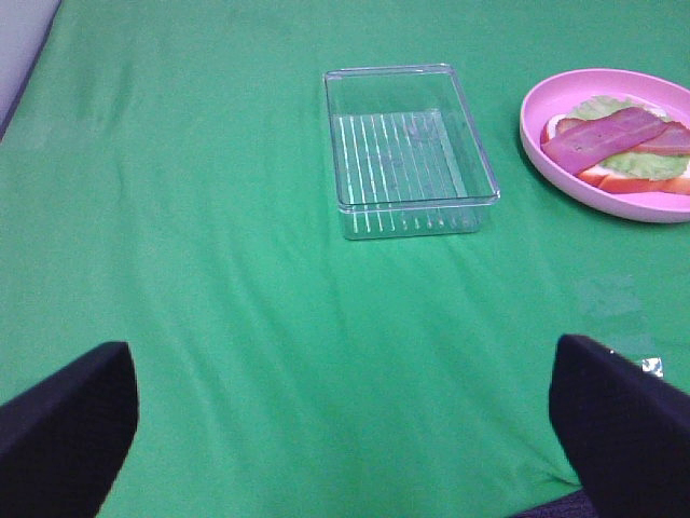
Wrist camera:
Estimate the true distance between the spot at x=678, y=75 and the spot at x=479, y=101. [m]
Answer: 0.247 metres
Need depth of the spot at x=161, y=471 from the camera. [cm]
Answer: 34.3 centimetres
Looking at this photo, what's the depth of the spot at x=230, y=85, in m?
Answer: 0.606 metres
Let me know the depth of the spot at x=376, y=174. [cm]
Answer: 51.7 centimetres
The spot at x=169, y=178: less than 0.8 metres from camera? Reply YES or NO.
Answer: YES
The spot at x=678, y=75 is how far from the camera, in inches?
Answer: 24.7 inches
